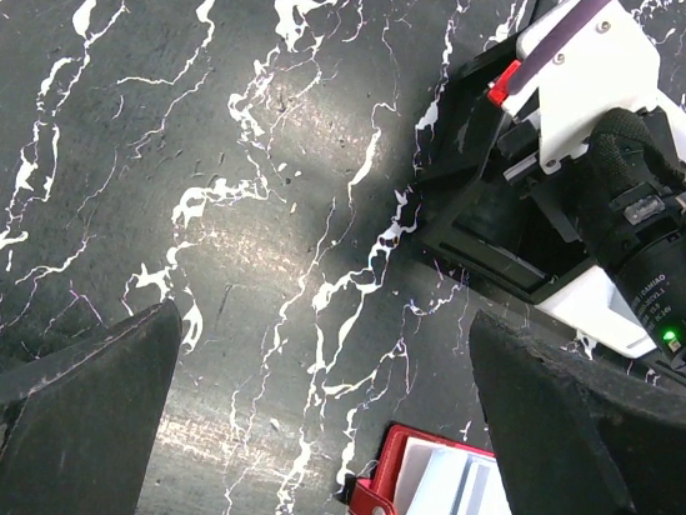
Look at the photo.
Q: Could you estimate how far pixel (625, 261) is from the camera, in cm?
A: 24.1 cm
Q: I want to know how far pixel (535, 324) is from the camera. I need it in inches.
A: 16.4 in
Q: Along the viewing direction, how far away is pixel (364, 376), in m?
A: 0.349 m
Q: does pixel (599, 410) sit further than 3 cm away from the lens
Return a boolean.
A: true
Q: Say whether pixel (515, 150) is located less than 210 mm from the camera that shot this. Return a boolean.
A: false
